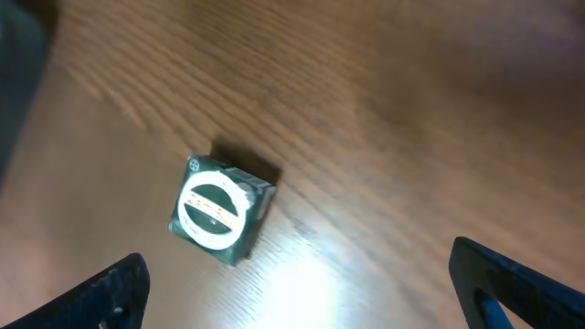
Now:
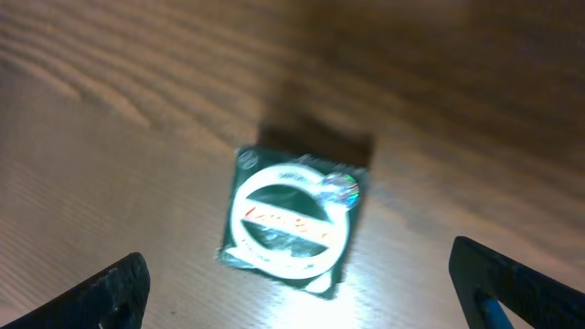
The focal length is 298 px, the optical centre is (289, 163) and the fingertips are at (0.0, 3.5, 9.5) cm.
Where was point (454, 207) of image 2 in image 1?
[325, 221]
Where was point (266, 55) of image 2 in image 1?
[224, 94]
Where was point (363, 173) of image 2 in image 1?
[265, 187]
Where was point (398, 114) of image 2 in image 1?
[300, 151]
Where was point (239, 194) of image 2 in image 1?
[186, 186]
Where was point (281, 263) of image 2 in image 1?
[204, 236]
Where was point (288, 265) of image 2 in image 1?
[208, 238]
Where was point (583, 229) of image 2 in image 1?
[397, 247]
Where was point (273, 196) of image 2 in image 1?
[206, 192]
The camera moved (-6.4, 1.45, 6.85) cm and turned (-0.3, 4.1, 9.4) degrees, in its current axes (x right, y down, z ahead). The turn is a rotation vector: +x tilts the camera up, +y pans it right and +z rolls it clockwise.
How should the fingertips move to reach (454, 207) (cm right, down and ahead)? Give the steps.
In image 1: (325, 221)
Lens distortion: small
Without the rotation = (325, 221) rotated by (0.3, -4.1, -9.4) degrees = (312, 214)
Disparity in x = 312 - 454 = -142 px
Pixels from centre = 312 - 289 = 23 px
Depth = (focal length × move right - pixels from centre × move ahead) / disparity = (298 × (-6.4) - 23 × 6.85) / (-142) = (-1907.2 - 157.55) / (-142) = -2064.75 / (-142) = 14.5 cm
Right of the camera = (x - centre x) × depth / focal length = (454 - 289) × 14.5 / 298 = 8.0 cm
Down from the camera = (y - centre y) × depth / focal length = (207 - 163) × 14.5 / 298 = 2.1 cm
From the fingertips = (right, down, depth) - fingertips = (8.0, 2.1, 14.5) - (0.0, 3.5, 9.5) = (8.0, -1.4, 5.0) cm
Is that point where the fingertips would close? no
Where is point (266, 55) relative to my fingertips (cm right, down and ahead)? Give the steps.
In image 1: (224, 94)
Lens distortion: small
Without the rotation = (224, 94) rotated by (0.3, -4.1, -9.4) degrees = (190, 105)
Disparity in x = 190 - 266 = -76 px
Pixels from centre = 190 - 289 = -99 px
Depth = (focal length × move right - pixels from centre × move ahead) / disparity = (298 × (-6.4) - (-99) × 6.85) / (-76) = (-1907.2 - (-678.15)) / (-76) = -1229.05 / (-76) = 16.2 cm
Right of the camera = (x - centre x) × depth / focal length = (266 - 289) × 16.2 / 298 = -1.3 cm
Down from the camera = (y - centre y) × depth / focal length = (55 - 163) × 16.2 / 298 = -5.9 cm
From the fingertips = (right, down, depth) - fingertips = (-1.3, -5.9, 16.2) - (0.0, 3.5, 9.5) = (-1.3, -9.4, 6.7) cm
Is that point where the fingertips would close? no
